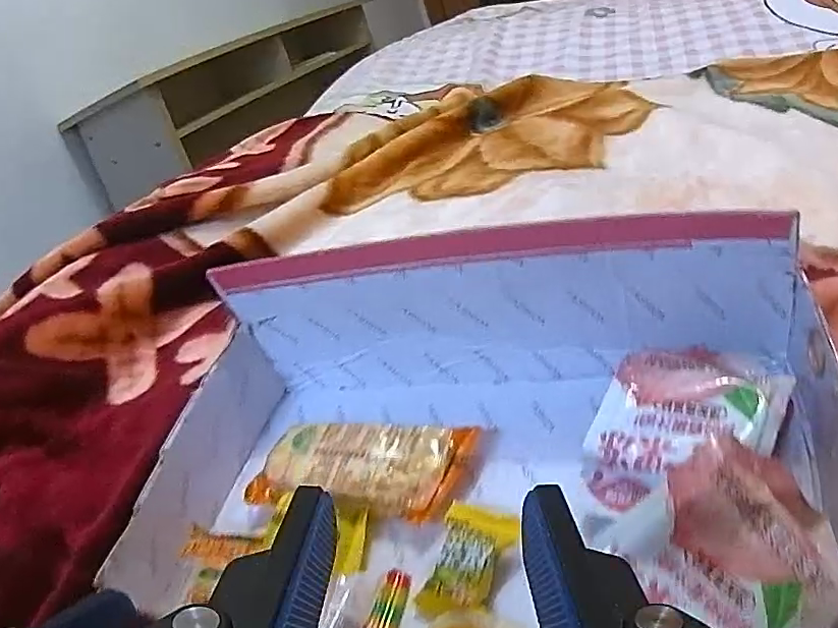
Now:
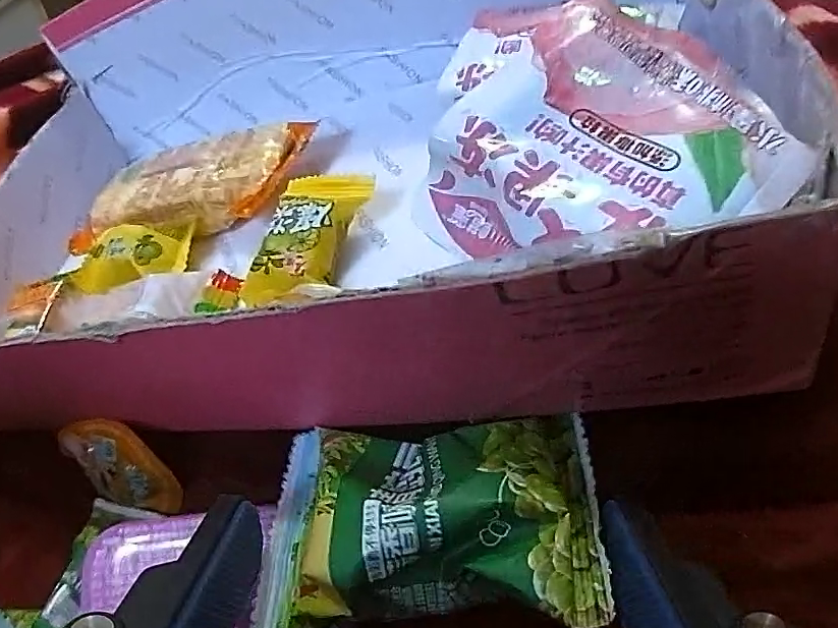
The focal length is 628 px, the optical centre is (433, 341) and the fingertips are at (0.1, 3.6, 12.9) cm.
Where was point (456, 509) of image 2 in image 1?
out of view
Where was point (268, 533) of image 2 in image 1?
out of view
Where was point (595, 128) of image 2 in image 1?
[701, 565]
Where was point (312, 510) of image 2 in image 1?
out of view
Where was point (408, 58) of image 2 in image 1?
[552, 358]
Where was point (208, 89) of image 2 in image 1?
[368, 351]
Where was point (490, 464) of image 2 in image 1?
out of view
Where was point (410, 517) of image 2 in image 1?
out of view
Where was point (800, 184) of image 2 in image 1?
[836, 616]
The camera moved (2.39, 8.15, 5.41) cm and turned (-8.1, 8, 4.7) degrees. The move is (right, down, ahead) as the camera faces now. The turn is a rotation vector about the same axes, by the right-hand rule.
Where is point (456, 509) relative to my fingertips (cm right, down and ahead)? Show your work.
In image 1: out of view, so can't triangulate
Depth ≈ 10.9 cm
Right of the camera = (x − centre x) × depth ÷ focal length = (456 − 433) × 10.9 ÷ 628 = 0.4 cm
Down from the camera = (y − centre y) × depth ÷ focal length = (509 − 341) × 10.9 ÷ 628 = 2.9 cm
Offset = (right, down, depth) − fingertips = (0.4, 2.9, 10.9) − (0.1, 3.6, 12.9) = (0.3, -0.7, -2.0) cm
Would closing now pinch that exact spot? maybe
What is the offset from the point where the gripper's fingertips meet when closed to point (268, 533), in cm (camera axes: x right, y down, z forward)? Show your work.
In image 1: out of view, so can't triangulate
Depth ≈ 12.1 cm
Right of the camera ≈ -3.4 cm
Down from the camera ≈ 3.9 cm
Offset = (right, down, depth) − fingertips = (-3.4, 3.9, 12.1) − (0.1, 3.6, 12.9) = (-3.5, 0.3, -0.8) cm
Would closing now pinch that exact spot? maybe
